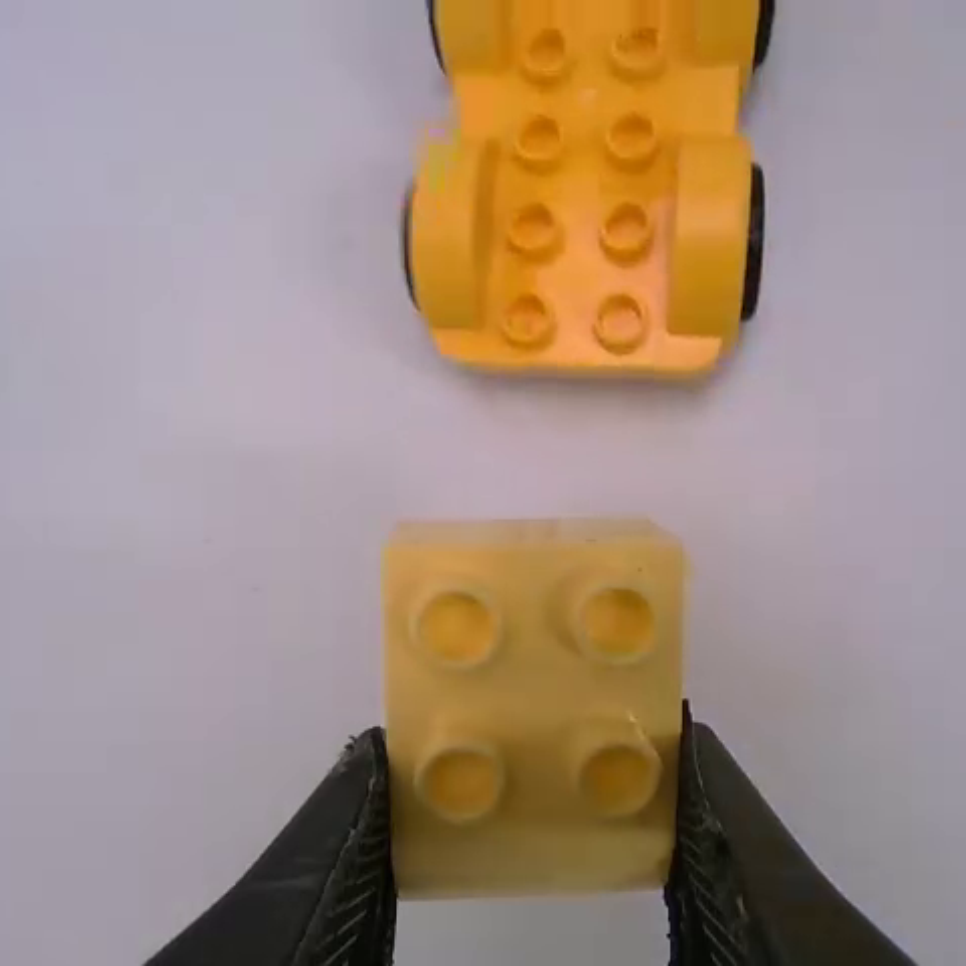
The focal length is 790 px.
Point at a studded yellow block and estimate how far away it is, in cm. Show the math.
Position in the image: (530, 628)
Edge pixels: (386, 711), (678, 704)
Span in the image = √((678 - 386)² + (711 - 704)²) = 292 px
Actual span ≈ 3.2 cm
Depth = focal length · actual span / span in the image = 790 · 3.2 / 292 = 8.7 cm
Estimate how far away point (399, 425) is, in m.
0.162
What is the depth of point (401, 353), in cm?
16.3
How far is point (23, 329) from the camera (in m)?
0.181
